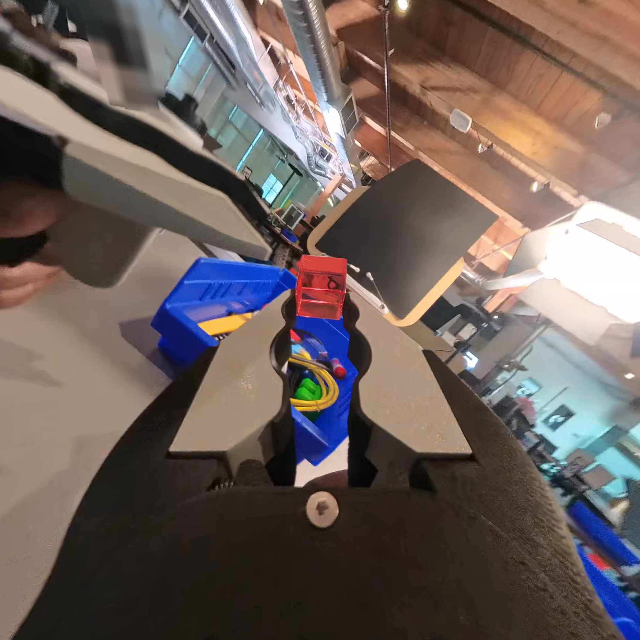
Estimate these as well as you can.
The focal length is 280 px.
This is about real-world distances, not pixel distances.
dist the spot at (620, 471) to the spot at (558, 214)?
around 4.04 m

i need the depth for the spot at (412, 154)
around 4.92 m

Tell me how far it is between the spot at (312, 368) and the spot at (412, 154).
around 5.70 m

